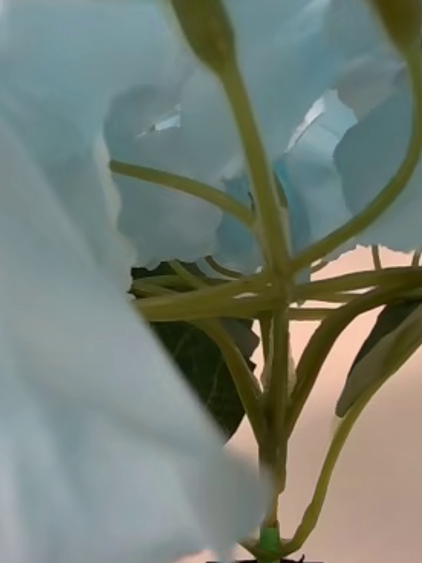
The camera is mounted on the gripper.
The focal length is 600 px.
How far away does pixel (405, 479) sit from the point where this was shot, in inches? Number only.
11.5
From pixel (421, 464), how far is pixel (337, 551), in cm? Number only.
6.0
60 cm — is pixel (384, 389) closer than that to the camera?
Yes.
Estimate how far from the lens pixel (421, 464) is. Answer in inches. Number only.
11.5
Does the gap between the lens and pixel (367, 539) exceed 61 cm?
No.
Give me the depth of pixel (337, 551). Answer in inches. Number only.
11.4
